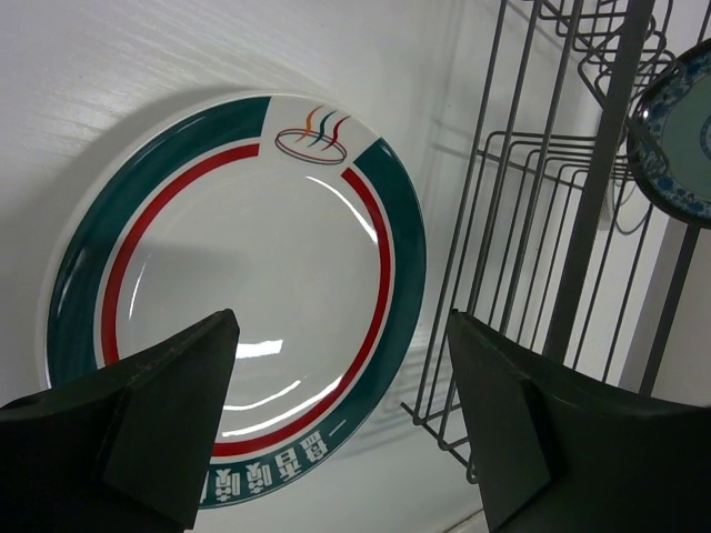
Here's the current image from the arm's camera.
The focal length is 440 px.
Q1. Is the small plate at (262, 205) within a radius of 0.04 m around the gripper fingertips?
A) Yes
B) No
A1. B)

